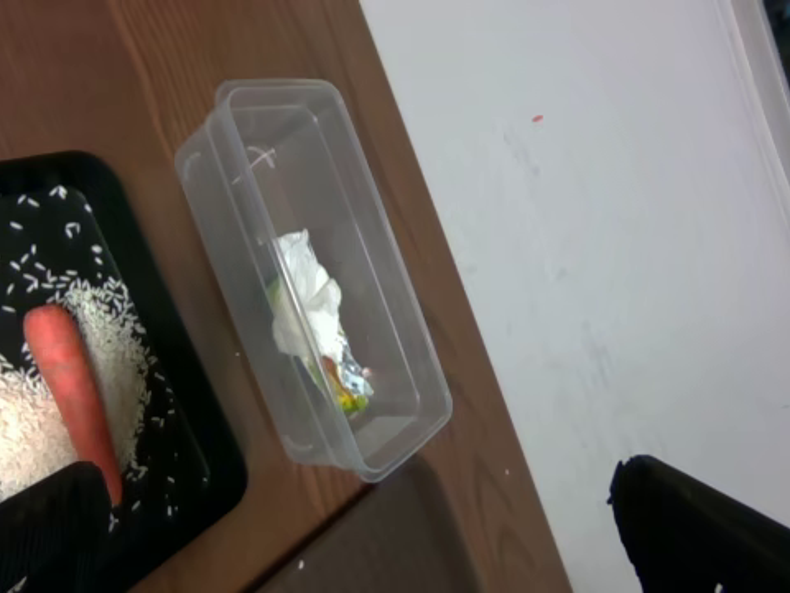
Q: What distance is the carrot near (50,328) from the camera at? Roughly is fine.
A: The camera is 0.33 meters from the carrot near (50,328).
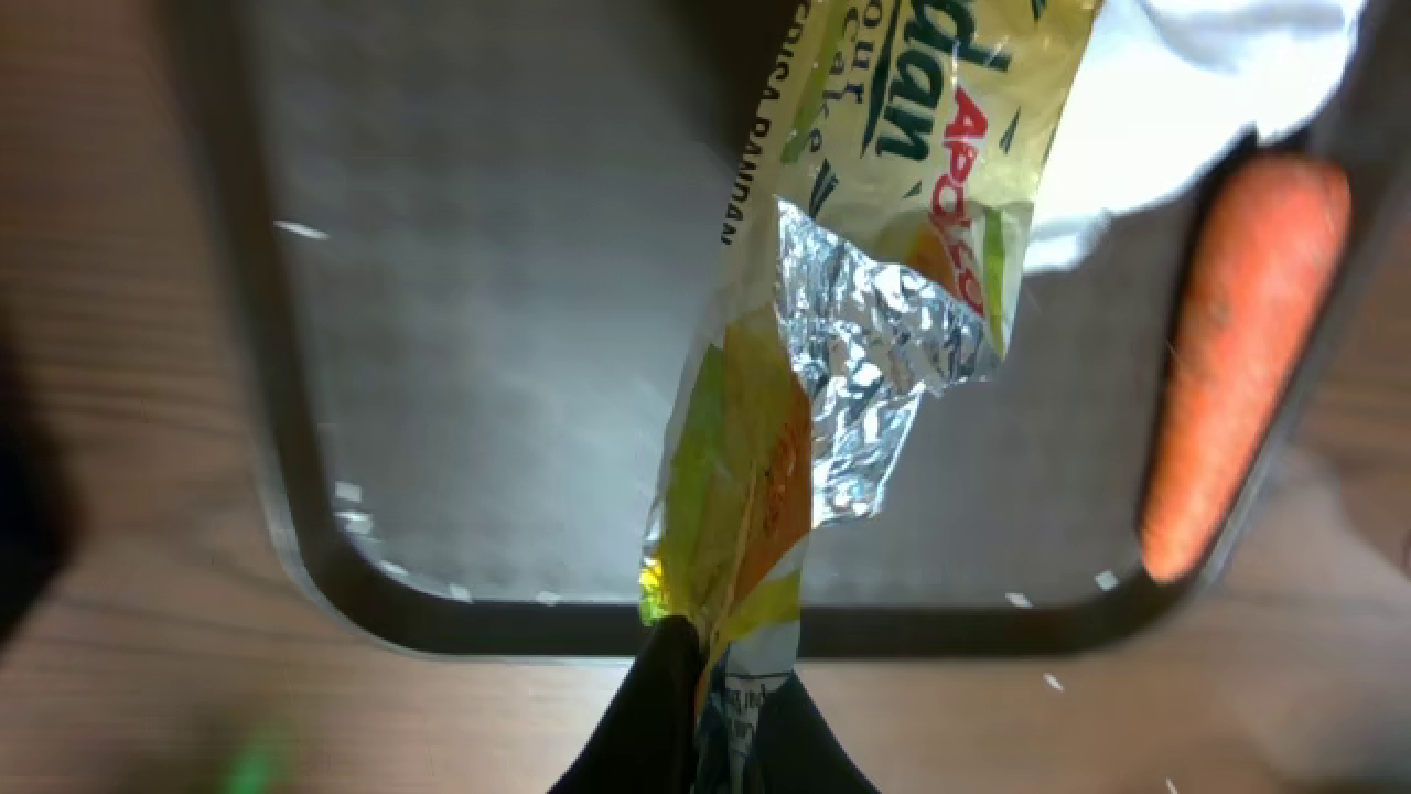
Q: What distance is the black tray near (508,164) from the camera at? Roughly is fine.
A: The camera is 0.18 meters from the black tray near (508,164).
